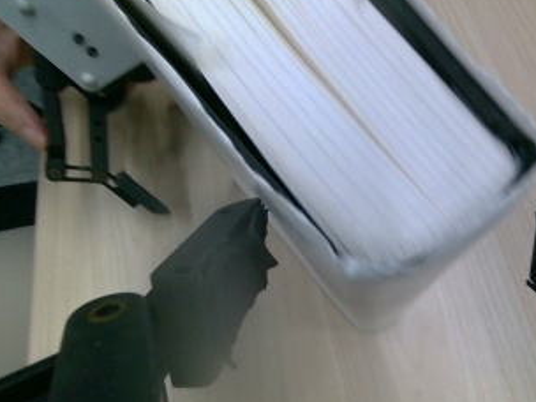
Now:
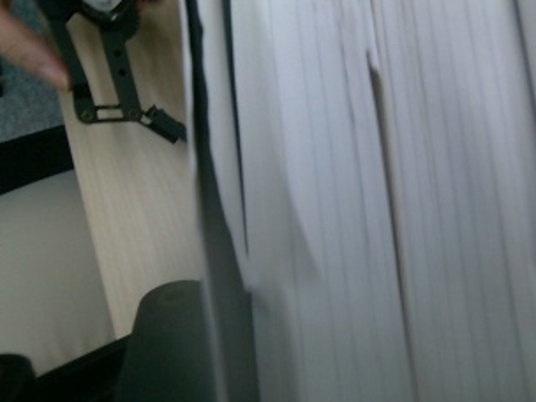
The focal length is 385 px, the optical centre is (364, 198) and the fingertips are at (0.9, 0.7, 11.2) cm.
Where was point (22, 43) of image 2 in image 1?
[9, 105]
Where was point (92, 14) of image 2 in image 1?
[83, 90]
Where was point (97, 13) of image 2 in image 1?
[85, 91]
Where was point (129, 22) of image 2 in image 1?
[116, 98]
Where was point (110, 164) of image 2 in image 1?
[71, 222]
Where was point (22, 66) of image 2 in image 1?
[5, 124]
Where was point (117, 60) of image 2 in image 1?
[96, 129]
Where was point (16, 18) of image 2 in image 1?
[12, 86]
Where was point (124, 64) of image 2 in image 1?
[101, 132]
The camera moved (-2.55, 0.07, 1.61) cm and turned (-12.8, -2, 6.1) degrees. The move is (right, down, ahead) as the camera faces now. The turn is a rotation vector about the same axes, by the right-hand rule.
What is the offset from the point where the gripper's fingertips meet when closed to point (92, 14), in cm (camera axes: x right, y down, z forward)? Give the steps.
Same point in image 1: (83, 90)
Lens distortion: small
Corrected for the turn = (83, 90) rotated by (12.8, 2, -6.1) degrees = (66, 27)
Shift in x = 66 - 92 = -26 px
Pixels from centre = 66 - 364 = -298 px
Depth = (focal length · move right - pixels from centre · move ahead) / shift = (385 · (-2.55) - (-298) · 1.61) / (-26) = (-981.75 - (-479.78)) / (-26) = -501.97 / (-26) = 19.3 cm
Right of the camera ≈ -13.8 cm
Down from the camera ≈ -9.3 cm
Offset = (right, down, depth) - fingertips = (-13.8, -9.3, 19.3) - (0.9, 0.7, 11.2) = (-14.7, -10.0, 8.1) cm
Is that point where the fingertips would close? no
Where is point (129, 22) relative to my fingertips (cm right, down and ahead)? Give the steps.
Same point in image 1: (116, 98)
Lens distortion: small
Corrected for the turn = (116, 98) rotated by (12.8, 2, -6.1) degrees = (102, 32)
Shift in x = 102 - 129 = -27 px
Pixels from centre = 102 - 364 = -262 px
Depth = (focal length · move right - pixels from centre · move ahead) / shift = (385 · (-2.55) - (-262) · 1.61) / (-27) = (-981.75 - (-421.82)) / (-27) = -559.93 / (-27) = 20.7 cm
Right of the camera ≈ -12.8 cm
Down from the camera ≈ -9.6 cm
Offset = (right, down, depth) - fingertips = (-12.8, -9.6, 20.7) - (0.9, 0.7, 11.2) = (-13.7, -10.3, 9.5) cm
Is that point where the fingertips would close? no
